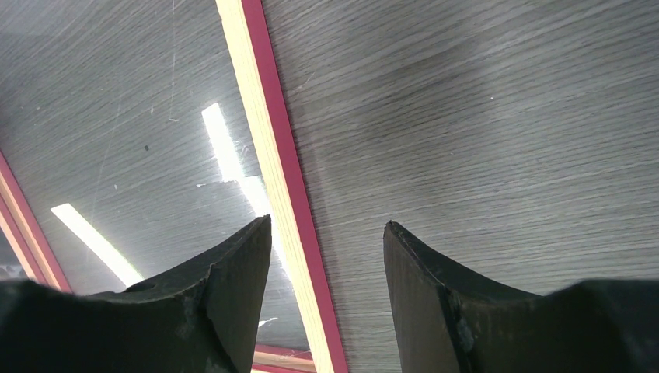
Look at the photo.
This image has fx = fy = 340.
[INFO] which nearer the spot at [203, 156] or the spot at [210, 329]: the spot at [210, 329]
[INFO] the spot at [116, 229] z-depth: 12 inches
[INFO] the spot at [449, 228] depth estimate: 7 inches
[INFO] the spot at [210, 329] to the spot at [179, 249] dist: 9 inches
